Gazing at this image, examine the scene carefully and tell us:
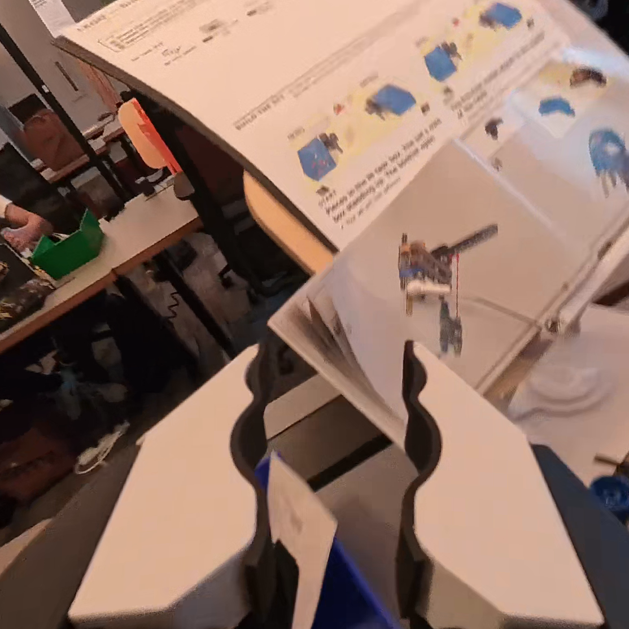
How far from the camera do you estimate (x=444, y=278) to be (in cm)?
29.5

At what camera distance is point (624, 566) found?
0.197ft

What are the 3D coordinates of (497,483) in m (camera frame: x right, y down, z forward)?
(0.034, 0.031, 0.077)

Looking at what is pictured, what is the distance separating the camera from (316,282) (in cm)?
26.9

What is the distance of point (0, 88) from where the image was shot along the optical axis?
223.84 inches

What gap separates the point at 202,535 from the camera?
69 mm

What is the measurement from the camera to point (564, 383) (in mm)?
437

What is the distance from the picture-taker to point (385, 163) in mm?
332

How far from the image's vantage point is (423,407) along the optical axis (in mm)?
99

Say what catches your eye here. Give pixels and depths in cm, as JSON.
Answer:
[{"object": "open instruction booklet", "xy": [487, 228], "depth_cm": 30.2}, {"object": "large printed sheet", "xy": [352, 47], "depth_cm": 37.6}]

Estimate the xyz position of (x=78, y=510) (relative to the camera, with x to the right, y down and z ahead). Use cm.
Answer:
(-4.0, 3.4, 7.5)

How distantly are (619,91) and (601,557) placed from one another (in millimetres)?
434
